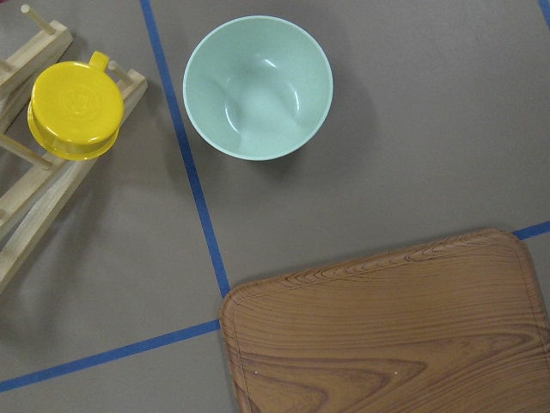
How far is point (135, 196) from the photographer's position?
1.332ft

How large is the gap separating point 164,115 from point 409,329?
1.054 ft

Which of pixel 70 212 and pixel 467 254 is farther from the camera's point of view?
pixel 70 212

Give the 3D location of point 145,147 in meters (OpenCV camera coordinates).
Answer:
(-0.133, -0.063, 0.412)

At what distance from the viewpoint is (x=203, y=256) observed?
1.303 ft

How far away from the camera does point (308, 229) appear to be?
15.65 inches

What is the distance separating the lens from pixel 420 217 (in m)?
0.395

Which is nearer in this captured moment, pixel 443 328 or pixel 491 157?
pixel 443 328

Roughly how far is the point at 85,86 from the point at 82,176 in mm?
116

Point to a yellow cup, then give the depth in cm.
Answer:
(76, 109), 31.0 cm

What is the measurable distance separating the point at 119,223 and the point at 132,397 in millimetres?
168

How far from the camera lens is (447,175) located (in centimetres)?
39.9

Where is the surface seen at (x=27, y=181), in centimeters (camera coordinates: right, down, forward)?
(-21.9, -2.4, 35.2)

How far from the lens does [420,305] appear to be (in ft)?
1.225

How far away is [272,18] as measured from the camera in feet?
1.186

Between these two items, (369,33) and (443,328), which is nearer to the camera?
(443,328)

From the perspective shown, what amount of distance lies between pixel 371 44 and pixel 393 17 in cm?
3.7

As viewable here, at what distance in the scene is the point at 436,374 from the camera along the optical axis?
36.3 cm
